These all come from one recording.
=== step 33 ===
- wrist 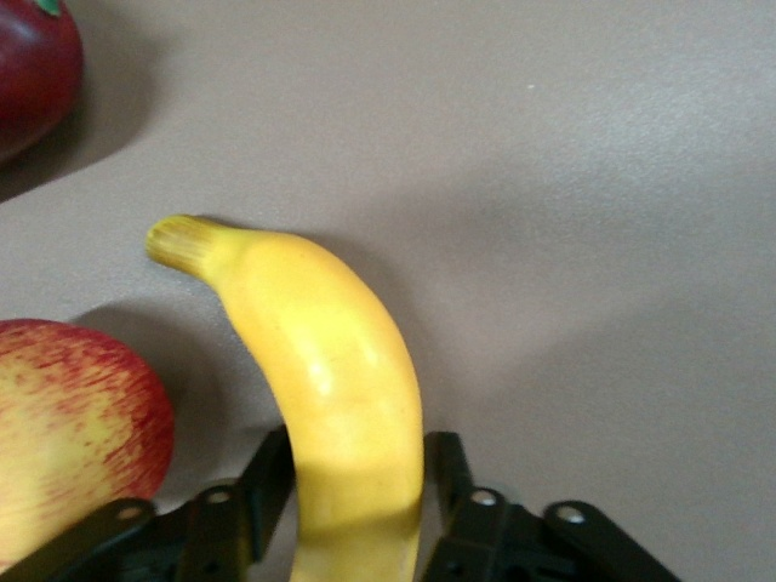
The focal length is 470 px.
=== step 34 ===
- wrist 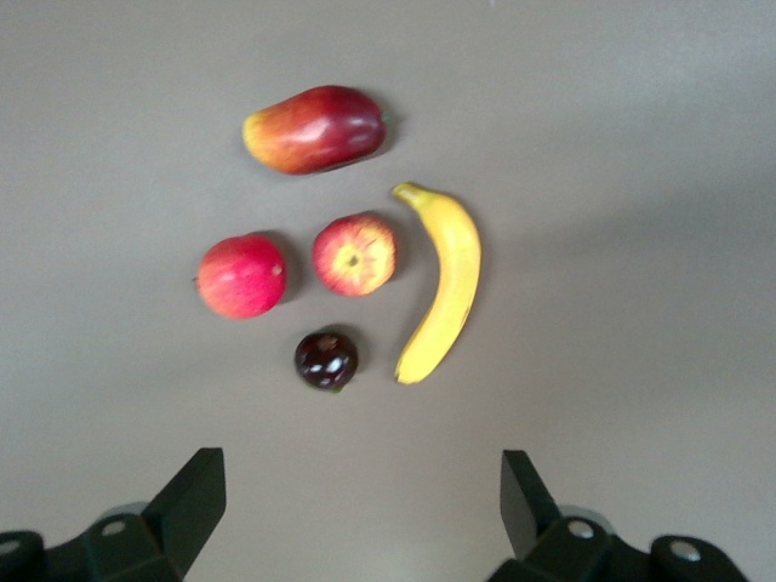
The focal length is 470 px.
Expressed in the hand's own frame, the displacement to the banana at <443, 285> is 0.056 meters to the right, 0.049 meters up and 0.262 meters forward.
